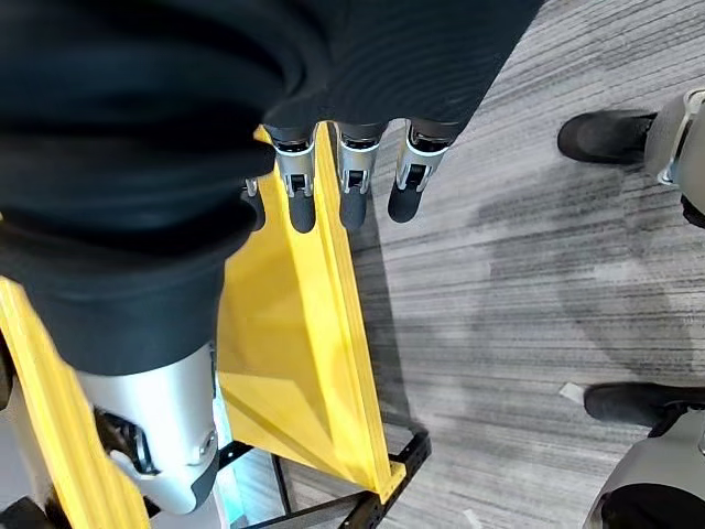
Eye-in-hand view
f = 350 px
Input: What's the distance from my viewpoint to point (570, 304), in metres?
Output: That's 0.516 m.
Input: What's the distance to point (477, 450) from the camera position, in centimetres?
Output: It's roughly 63.9 cm from the lens.
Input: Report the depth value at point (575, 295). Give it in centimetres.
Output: About 51.1 cm from the camera.
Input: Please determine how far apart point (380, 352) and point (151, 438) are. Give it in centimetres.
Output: Roughly 67.3 cm in a straight line.
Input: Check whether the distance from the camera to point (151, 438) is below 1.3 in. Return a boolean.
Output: false
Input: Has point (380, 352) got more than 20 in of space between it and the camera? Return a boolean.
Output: true
